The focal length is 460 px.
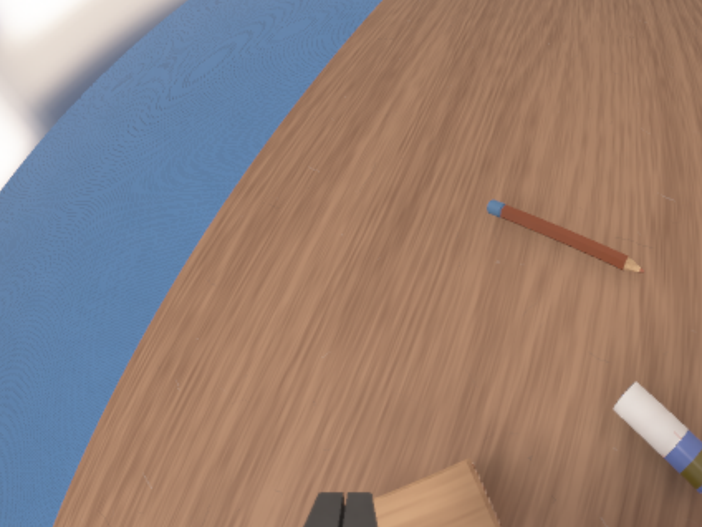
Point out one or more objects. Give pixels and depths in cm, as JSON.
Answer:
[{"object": "pencil", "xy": [563, 236], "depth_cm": 20.4}, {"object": "block", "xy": [436, 524], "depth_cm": 12.6}, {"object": "battery", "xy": [669, 438], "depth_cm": 12.8}]

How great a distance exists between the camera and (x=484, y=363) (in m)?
0.188

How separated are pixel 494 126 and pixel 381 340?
0.160m

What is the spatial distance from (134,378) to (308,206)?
15.4cm

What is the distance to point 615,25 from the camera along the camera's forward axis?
0.313 m

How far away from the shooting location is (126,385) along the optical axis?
0.256 metres

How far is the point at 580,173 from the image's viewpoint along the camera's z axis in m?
0.231

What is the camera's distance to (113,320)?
4.902ft

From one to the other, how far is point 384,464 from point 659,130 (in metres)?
0.248

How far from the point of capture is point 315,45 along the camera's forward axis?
226.9 centimetres

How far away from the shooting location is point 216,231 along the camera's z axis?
0.311 metres

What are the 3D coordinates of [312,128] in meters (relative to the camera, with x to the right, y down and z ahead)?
(-0.031, -0.105, 0.347)

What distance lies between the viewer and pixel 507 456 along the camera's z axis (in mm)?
161

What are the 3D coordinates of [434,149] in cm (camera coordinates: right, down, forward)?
(5.2, -7.2, 28.2)
